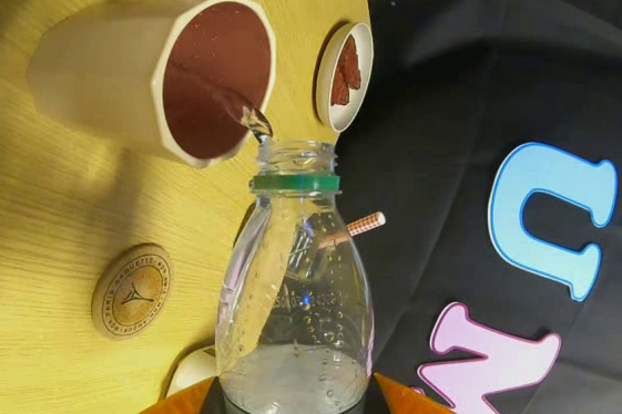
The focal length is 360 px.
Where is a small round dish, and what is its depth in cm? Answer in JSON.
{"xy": [345, 75], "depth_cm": 56.1}
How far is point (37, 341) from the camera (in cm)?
18.5
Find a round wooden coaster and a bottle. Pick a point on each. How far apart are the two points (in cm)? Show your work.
Round wooden coaster: pixel (132, 291), depth ≈ 26.5 cm
Bottle: pixel (295, 339), depth ≈ 11.0 cm
Gap across the image ≈ 13.4 cm
Depth gap = 26.5 − 11.0 = 15.5 cm
Total distance = √(gap across the image² + depth gap²) = √(13.4² + 15.5²) = 20.5 cm
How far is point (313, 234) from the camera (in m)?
0.114
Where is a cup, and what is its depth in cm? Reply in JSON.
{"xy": [156, 75], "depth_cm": 9.7}
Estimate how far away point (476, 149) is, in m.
0.684
